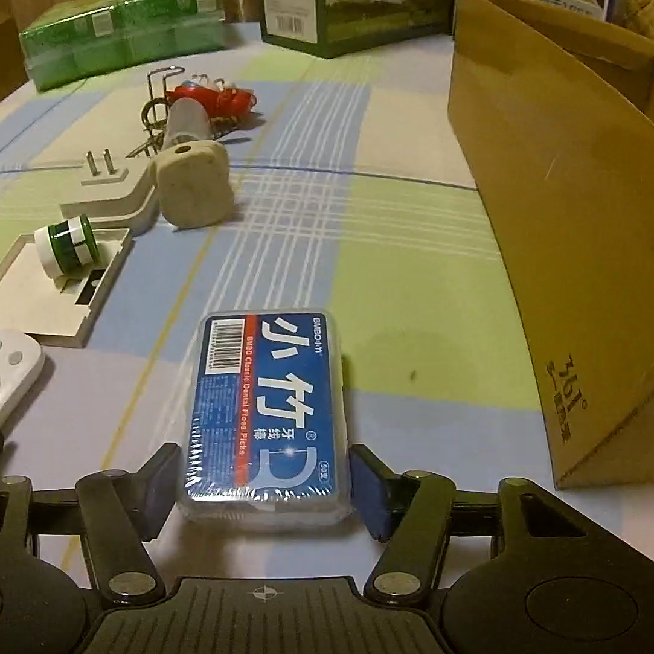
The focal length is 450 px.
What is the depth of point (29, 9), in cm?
122.3
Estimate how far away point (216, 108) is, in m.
0.331
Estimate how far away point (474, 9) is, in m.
0.219
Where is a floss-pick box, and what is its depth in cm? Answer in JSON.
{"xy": [266, 417], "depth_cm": 13.4}
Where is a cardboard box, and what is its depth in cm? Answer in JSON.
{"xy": [598, 218], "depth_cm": 12.3}
